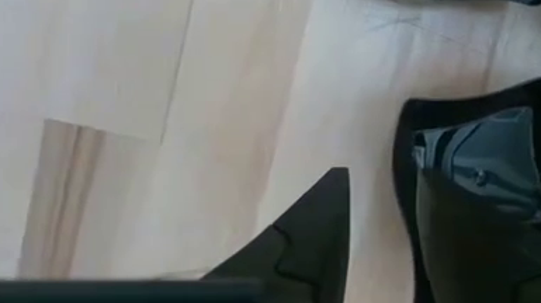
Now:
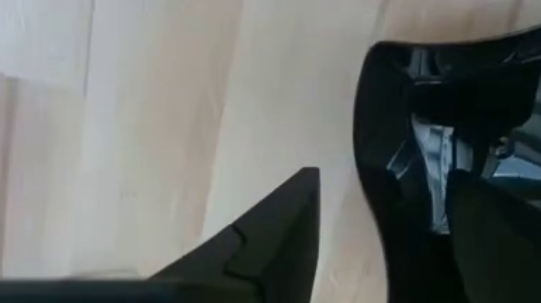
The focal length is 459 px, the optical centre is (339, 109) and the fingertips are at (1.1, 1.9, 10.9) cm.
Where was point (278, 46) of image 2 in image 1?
[318, 106]
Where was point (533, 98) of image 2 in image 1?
[502, 140]
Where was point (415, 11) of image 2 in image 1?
[417, 79]
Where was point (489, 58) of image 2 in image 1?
[473, 110]
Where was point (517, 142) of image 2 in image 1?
[492, 173]
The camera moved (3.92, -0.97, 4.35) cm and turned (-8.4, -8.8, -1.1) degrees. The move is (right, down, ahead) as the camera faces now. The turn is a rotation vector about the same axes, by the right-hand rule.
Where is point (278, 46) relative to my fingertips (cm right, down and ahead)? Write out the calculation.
Match in image 1: (318, 106)
Lens distortion: small
Corrected for the turn = (318, 106) rotated by (8.4, 8.8, 1.1) degrees = (390, 38)
Shift in x = 390 - 278 = 112 px
Pixels from centre = 390 - 339 = 51 px
Depth = (focal length · move right - pixels from centre · move ahead) / shift = (459 · 3.92 - 51 · 4.35) / 112 = (1799.28 - 221.85) / 112 = 1577.43 / 112 = 14.1 cm
Right of the camera = (x - centre x) · depth / focal length = (278 - 339) · 14.1 / 459 = -1.9 cm
Down from the camera = (y - centre y) · depth / focal length = (46 - 109) · 14.1 / 459 = -1.9 cm
Offset = (right, down, depth) - fingertips = (-1.9, -1.9, 14.1) - (1.1, 1.9, 10.9) = (-3.0, -3.8, 3.2) cm
Would the fingertips close on that exact spot? no
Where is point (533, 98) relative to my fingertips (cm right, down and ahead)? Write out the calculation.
Match in image 1: (502, 140)
Lens distortion: small
Corrected for the turn = (502, 140) rotated by (8.4, 8.8, 1.1) degrees = (587, 76)
Shift in x = 587 - 533 = 54 px
Pixels from centre = 587 - 339 = 248 px
Depth = (focal length · move right - pixels from centre · move ahead) / shift = (459 · 3.92 - 248 · 4.35) / 54 = (1799.28 - 1078.8) / 54 = 720.48 / 54 = 13.3 cm
Right of the camera = (x - centre x) · depth / focal length = (533 - 339) · 13.3 / 459 = 5.6 cm
Down from the camera = (y - centre y) · depth / focal length = (98 - 109) · 13.3 / 459 = -0.3 cm
Offset = (right, down, depth) - fingertips = (5.6, -0.3, 13.3) - (1.1, 1.9, 10.9) = (4.5, -2.2, 2.4) cm
Would the fingertips close on that exact spot? no
